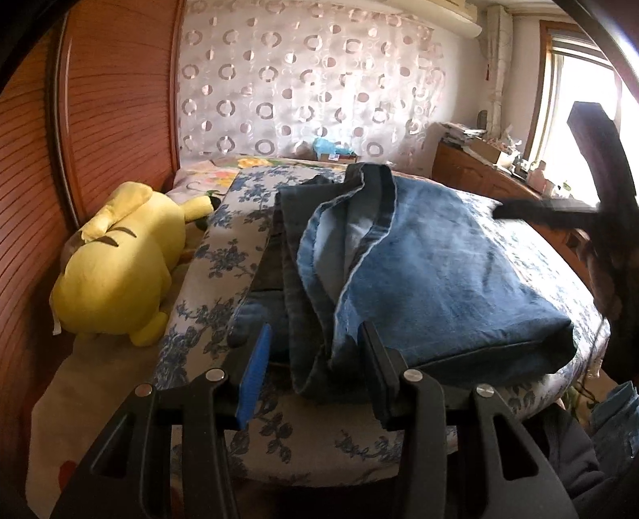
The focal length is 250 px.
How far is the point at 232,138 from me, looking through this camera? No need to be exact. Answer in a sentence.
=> The depth is 180 cm.
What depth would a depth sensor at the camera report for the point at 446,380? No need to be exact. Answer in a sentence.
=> I'd say 13 cm.
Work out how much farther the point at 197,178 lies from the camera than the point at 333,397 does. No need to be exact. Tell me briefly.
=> 75 cm more distance.
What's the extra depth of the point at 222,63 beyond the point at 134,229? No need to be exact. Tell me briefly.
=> 102 cm, approximately.
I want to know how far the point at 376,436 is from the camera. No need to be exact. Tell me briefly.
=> 11 cm or so.
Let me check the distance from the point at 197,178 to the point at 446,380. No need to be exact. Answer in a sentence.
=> My estimate is 101 cm.
